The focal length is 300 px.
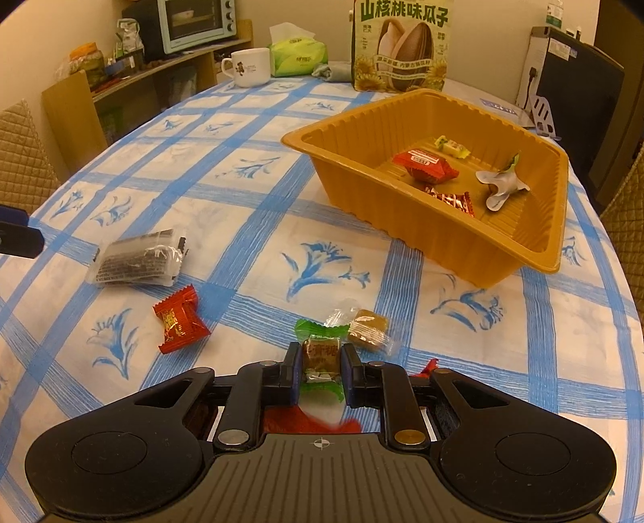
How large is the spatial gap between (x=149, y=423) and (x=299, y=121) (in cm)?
42.9

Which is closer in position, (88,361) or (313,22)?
(88,361)

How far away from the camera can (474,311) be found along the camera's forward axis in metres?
0.193

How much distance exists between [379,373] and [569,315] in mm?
211

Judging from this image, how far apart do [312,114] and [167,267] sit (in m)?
0.342

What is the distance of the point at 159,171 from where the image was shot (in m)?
0.318

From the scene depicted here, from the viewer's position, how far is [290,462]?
0.164ft

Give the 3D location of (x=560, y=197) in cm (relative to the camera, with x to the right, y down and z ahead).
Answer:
(19.5, -6.6, 18.2)

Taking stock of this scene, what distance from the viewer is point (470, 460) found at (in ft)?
0.152

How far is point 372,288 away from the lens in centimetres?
20.5

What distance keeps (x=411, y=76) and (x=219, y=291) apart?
553 mm

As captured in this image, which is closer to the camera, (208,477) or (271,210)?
(208,477)

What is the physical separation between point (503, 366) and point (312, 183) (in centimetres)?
23.1

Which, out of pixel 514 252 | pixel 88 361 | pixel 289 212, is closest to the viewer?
pixel 514 252

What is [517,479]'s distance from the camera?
0.124ft

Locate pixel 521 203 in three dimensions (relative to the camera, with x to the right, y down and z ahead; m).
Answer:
(0.227, -0.085, 0.281)

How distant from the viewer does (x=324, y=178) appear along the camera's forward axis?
0.774 feet

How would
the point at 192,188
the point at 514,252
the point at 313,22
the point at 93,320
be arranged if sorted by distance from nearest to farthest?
1. the point at 514,252
2. the point at 93,320
3. the point at 192,188
4. the point at 313,22

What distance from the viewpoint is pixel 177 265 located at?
203 millimetres

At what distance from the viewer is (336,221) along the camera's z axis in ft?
0.814

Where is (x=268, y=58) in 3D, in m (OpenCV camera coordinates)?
(-0.113, -0.471, 0.511)

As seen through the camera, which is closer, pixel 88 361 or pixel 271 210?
pixel 88 361

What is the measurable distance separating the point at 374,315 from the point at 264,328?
69mm
